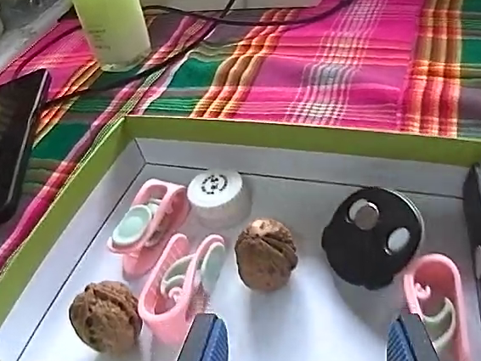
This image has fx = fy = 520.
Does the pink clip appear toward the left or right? Right.
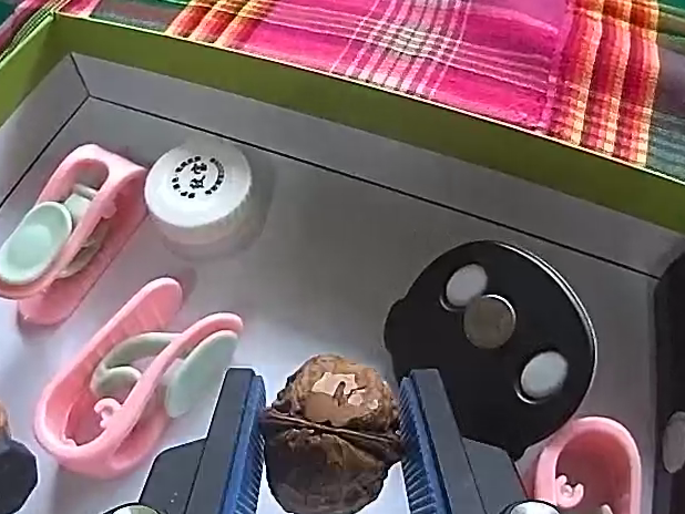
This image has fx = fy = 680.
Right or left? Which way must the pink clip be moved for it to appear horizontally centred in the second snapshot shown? Right.
